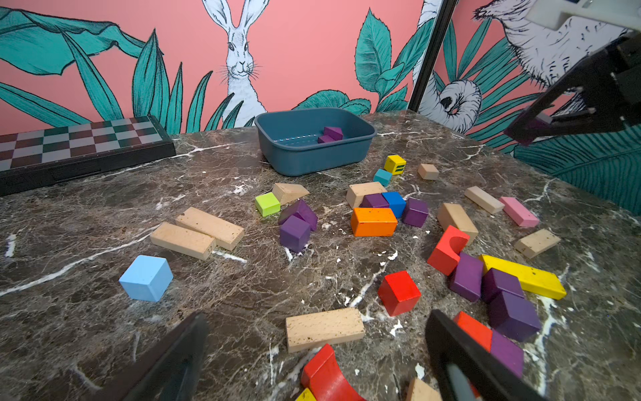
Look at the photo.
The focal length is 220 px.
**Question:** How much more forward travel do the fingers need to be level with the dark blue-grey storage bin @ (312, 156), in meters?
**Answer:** 0.34m.

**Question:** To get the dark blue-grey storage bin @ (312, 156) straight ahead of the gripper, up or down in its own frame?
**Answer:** Down.

